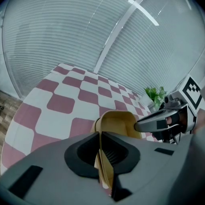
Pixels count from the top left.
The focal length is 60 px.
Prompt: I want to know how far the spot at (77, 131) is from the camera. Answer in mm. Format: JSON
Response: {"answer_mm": 148}

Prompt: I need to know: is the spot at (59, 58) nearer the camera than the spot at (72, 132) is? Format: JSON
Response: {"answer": false}

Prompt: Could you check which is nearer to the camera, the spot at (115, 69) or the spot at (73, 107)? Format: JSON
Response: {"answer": "spot at (73, 107)"}

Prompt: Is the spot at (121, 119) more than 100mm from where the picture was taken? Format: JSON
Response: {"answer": true}

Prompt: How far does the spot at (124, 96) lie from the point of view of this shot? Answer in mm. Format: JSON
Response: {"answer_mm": 406}

